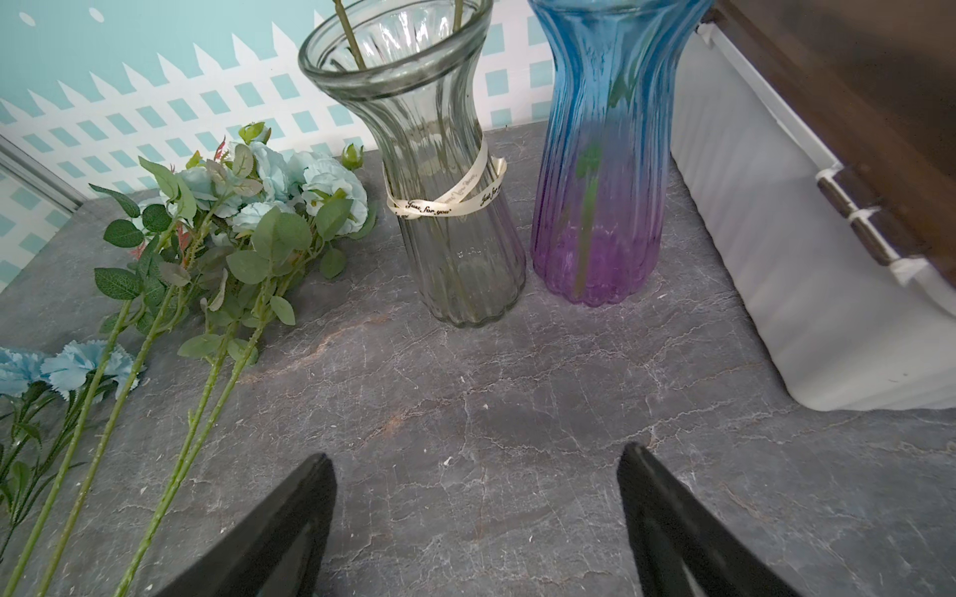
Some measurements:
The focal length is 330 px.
Operator: What's the camera's distance to the blue vase seen at (615, 42)?
a) 15 cm
b) 7 cm
Robot: a
Operator: Aligning with the cream ribbon seen at (449, 206). Lateral correction? Vertical correction?
a) left: 1 cm, then up: 4 cm
b) left: 1 cm, then down: 4 cm
Robot: a
Operator: Up or down from the gripper's aim in the wrist cam: how far to the blue vase seen at (615, 42)?
a) down: 11 cm
b) up: 11 cm
Robot: b
